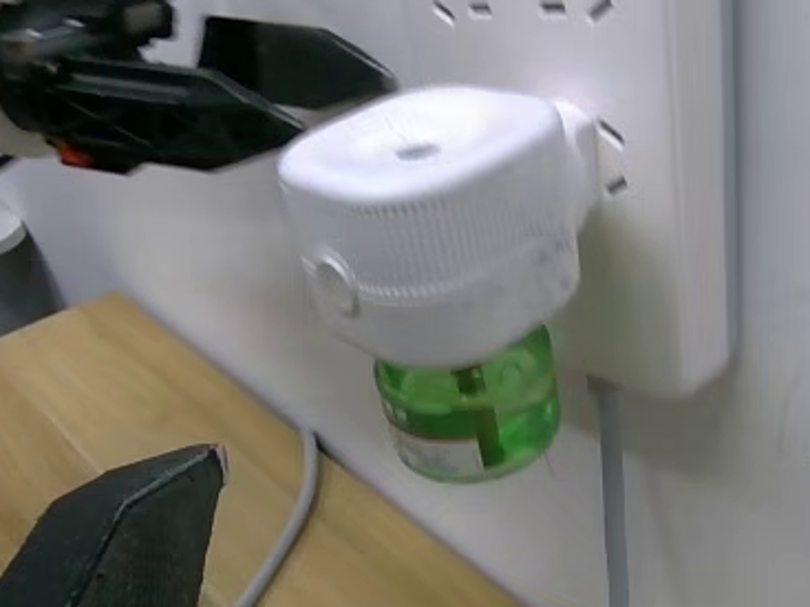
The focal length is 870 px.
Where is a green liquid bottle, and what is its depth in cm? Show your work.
Pixel: (473, 422)
Edges: (393, 430), (557, 394)
Span in the image = sqrt((557 - 393)**2 + (430 - 394)**2) = 168 px
Real span ~ 4.1 cm
Distance = focal length * real span / span in the image = 870 * 4.1 / 168 = 21.2 cm
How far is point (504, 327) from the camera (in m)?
0.18
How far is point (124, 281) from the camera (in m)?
0.69
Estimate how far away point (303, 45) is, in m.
0.32
